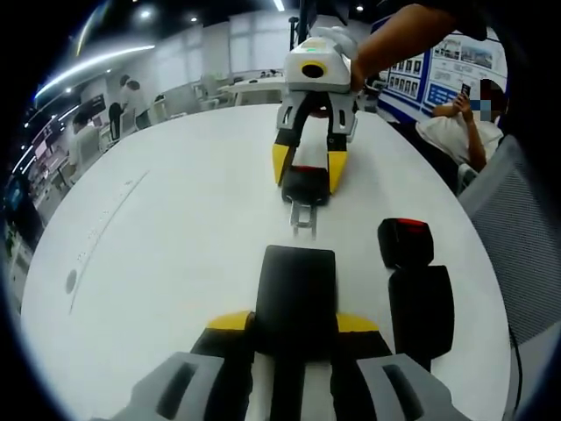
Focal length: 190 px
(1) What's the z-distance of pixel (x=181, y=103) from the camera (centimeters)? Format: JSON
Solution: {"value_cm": 206.3}
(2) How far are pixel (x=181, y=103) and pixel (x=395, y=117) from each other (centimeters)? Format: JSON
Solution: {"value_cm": 312.5}
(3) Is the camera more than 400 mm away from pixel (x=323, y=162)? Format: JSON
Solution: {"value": false}
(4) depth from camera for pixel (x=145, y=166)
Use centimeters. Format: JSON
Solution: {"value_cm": 29.2}
